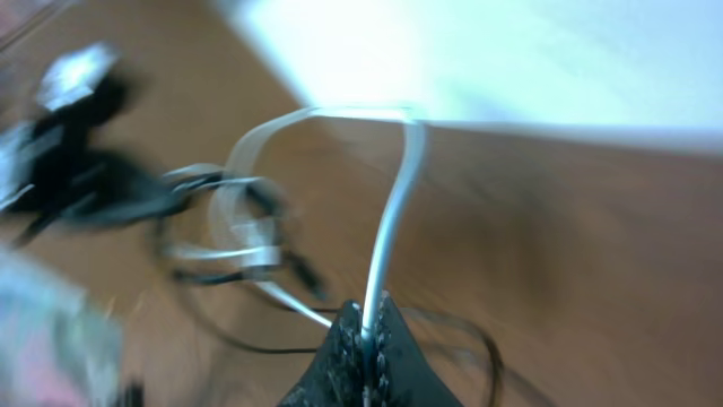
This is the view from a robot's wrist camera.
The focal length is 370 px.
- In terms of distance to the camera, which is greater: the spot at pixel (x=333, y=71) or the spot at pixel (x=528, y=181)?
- The spot at pixel (x=333, y=71).
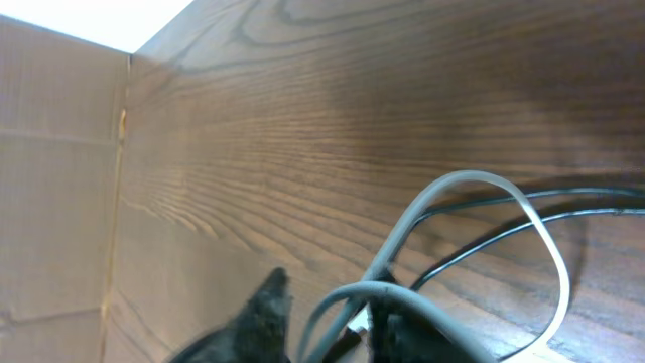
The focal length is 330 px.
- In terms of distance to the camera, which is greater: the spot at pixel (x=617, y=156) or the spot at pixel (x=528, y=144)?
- The spot at pixel (x=528, y=144).
